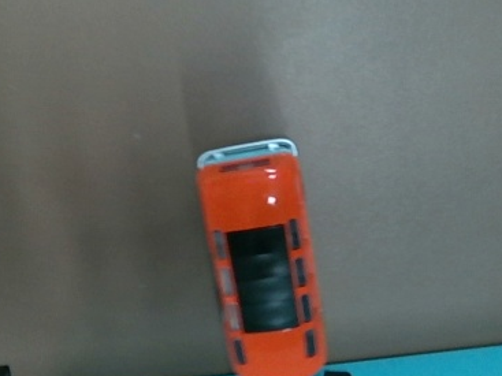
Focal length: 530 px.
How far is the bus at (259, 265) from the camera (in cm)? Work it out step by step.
Real size ≈ 4.8 cm
Edges: (214, 272), (312, 257)
Size in pixels = √((312 − 214)² + (272 − 257)²) = 99 px
Distance = focal length × real size ÷ size in pixels = 530 × 4.8 ÷ 99 = 25.7 cm
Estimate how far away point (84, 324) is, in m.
0.317
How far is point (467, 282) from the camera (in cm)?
29.0
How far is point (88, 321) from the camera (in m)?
0.317
